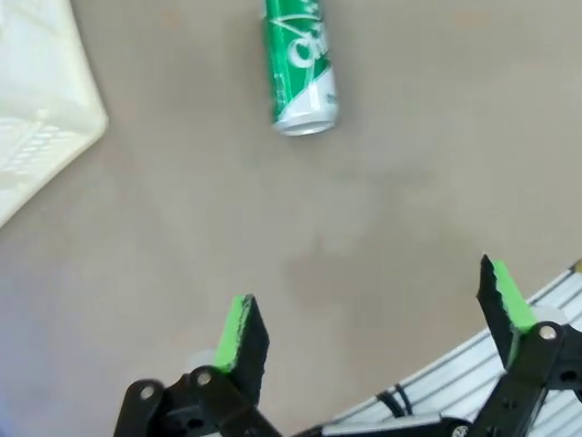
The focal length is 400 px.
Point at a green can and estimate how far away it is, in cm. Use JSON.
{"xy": [298, 51], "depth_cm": 28.8}
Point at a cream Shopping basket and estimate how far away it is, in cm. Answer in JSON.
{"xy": [38, 116], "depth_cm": 24.0}
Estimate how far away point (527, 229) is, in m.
0.331
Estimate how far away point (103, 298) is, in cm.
33.5
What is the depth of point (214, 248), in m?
0.335
